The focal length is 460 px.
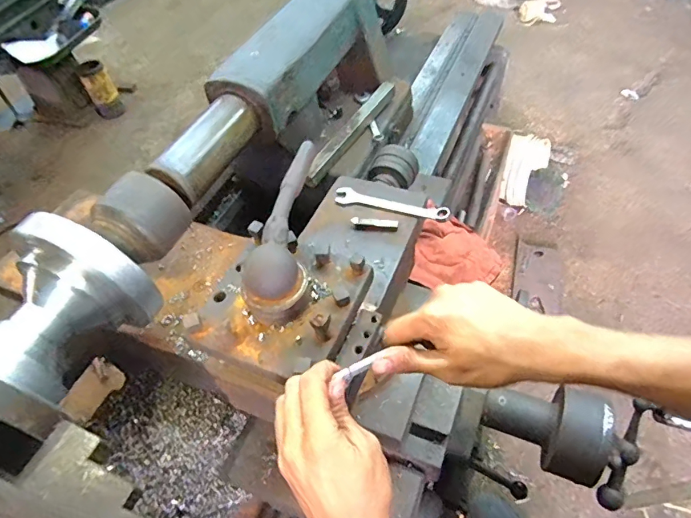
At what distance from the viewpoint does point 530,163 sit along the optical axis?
1919mm

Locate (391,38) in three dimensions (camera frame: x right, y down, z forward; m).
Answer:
(0.141, -0.673, 1.396)

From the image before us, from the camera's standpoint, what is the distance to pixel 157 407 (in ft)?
2.44

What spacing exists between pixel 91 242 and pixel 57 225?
0.04 meters

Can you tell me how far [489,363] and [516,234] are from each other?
1.62 metres

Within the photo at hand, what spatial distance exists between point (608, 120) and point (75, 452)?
8.026ft

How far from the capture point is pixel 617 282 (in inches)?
67.66

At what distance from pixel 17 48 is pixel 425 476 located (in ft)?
8.70

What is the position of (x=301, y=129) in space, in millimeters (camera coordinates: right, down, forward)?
(-74, -223, 795)

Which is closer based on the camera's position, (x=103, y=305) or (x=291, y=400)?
(x=291, y=400)

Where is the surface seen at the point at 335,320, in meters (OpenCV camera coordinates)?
(-0.008, 0.057, 0.426)

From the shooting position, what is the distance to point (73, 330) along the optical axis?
1.651 ft

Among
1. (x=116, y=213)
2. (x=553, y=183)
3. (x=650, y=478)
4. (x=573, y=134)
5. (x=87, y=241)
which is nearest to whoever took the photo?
(x=87, y=241)

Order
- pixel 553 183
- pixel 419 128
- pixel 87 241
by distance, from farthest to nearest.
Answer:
pixel 553 183
pixel 419 128
pixel 87 241

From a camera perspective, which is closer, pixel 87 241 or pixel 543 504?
pixel 87 241

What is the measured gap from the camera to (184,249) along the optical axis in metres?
0.72

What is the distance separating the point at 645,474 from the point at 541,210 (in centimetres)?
104.7

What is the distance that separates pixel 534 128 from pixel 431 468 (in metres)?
2.06

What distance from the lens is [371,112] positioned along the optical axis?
34.62 inches

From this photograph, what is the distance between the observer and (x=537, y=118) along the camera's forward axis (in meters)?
2.23

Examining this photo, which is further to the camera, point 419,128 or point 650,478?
point 650,478

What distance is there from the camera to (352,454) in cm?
31.3

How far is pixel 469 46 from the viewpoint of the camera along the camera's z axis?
1.16 meters
